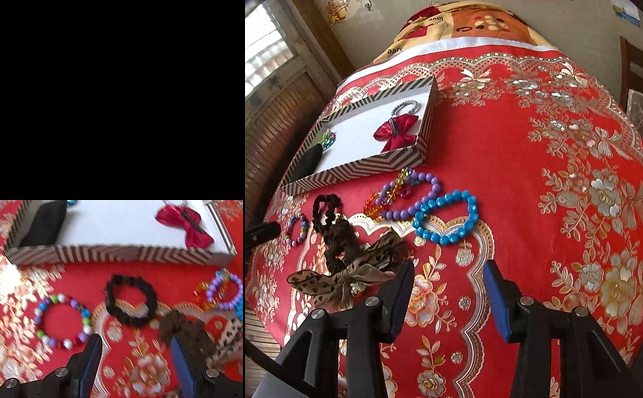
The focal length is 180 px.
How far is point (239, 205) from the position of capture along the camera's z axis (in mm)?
341

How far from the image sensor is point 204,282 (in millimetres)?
231

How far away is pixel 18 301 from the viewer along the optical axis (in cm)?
20.7

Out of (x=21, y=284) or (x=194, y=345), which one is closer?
(x=194, y=345)

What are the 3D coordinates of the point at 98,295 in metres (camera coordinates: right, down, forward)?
(-0.029, -0.004, 0.218)

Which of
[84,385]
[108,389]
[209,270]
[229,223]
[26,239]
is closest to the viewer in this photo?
[84,385]

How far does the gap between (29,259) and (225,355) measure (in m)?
0.278

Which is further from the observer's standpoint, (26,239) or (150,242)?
(150,242)

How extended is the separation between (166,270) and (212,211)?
0.526ft

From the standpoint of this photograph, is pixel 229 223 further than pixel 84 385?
Yes

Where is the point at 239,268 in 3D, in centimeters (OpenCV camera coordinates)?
(20.2, -5.3, 25.3)

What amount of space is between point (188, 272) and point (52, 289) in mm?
190

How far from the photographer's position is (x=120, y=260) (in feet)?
0.757

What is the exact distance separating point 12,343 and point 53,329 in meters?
0.060

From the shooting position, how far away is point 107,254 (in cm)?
21.5

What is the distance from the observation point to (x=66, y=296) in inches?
8.13

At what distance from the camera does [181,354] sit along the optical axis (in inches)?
3.66

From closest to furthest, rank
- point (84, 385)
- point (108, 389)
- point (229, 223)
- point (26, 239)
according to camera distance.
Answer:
point (84, 385) < point (108, 389) < point (26, 239) < point (229, 223)

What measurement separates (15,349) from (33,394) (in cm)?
14.7

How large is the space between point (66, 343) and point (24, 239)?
0.154 metres

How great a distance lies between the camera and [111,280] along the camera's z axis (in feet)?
0.689

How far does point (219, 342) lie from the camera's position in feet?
0.623

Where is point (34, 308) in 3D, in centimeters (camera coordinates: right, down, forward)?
(-11.1, 1.1, 20.6)
